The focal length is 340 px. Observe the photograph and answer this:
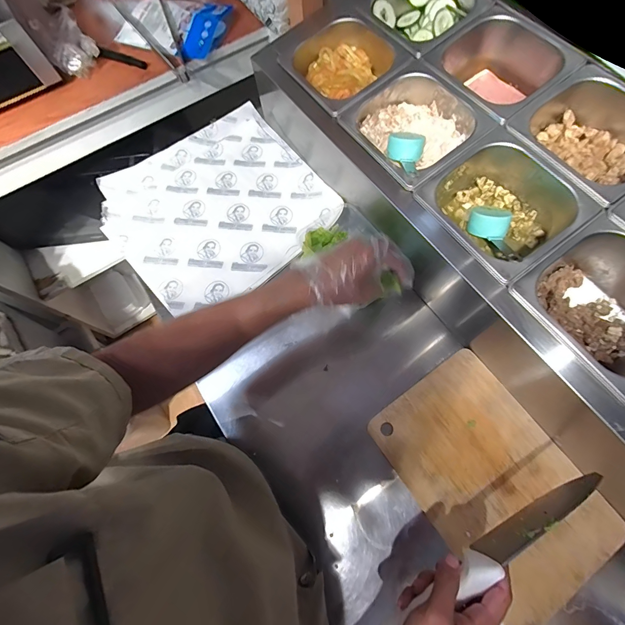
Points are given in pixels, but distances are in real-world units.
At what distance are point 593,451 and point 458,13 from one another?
28.08 inches

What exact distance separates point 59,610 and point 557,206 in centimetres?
59.5

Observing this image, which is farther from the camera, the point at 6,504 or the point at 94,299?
the point at 94,299

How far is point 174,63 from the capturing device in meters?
0.687

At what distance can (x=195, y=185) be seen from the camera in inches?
25.99

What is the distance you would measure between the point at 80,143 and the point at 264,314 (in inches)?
26.16

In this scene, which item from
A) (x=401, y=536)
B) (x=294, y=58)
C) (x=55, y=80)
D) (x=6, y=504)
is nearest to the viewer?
(x=6, y=504)

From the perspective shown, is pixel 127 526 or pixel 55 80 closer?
pixel 127 526

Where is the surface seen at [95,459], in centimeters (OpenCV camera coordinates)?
(-14.5, 9.7, 23.6)

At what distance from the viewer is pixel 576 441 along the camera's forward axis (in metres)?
0.467

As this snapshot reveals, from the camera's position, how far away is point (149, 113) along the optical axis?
75.0cm

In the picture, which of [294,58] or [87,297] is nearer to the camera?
[294,58]

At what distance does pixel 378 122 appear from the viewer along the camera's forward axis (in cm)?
52.6

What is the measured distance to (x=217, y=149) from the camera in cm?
68.9

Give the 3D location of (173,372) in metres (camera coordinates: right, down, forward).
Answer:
(-0.138, 0.058, 0.344)

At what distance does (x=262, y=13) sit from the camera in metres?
0.688

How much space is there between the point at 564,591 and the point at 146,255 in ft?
2.539

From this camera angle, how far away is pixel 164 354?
33.4 centimetres

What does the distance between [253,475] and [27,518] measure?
0.905 ft

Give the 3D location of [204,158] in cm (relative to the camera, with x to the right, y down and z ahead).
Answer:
(-21.9, -31.3, 67.9)

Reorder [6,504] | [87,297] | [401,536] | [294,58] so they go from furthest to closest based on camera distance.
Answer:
[87,297] → [294,58] → [401,536] → [6,504]

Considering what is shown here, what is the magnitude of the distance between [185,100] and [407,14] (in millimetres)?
502

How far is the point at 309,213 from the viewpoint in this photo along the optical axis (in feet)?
2.048
